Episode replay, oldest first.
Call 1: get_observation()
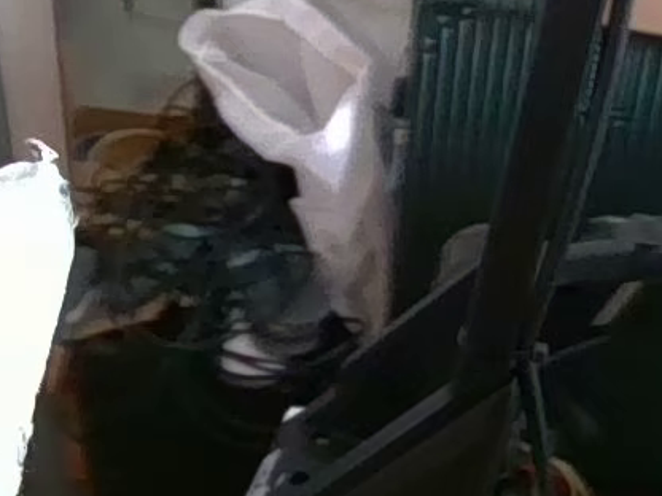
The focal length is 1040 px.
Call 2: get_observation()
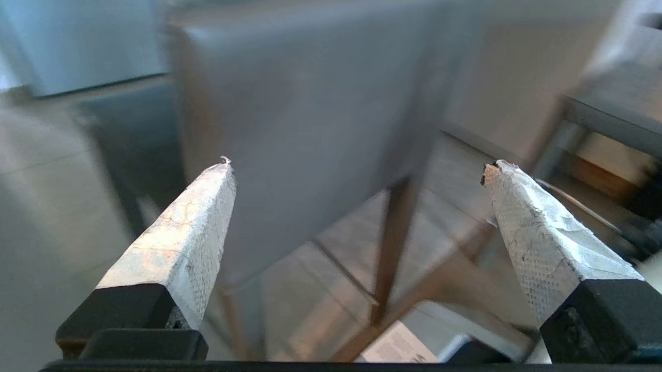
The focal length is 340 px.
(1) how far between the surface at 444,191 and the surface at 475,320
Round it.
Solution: about 58 cm
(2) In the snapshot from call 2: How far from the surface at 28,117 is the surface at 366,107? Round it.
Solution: about 185 cm
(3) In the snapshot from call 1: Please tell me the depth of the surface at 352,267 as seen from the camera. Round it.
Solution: about 119 cm
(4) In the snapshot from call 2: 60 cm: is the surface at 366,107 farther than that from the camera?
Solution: no
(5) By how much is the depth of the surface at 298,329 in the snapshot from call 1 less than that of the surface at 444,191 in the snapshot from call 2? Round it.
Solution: 23 cm
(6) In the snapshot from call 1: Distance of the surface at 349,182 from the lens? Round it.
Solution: about 117 cm
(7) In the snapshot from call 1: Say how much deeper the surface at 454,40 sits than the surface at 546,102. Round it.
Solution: about 86 cm
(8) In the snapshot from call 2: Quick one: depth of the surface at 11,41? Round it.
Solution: about 136 cm
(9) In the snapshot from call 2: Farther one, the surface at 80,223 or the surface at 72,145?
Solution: the surface at 72,145
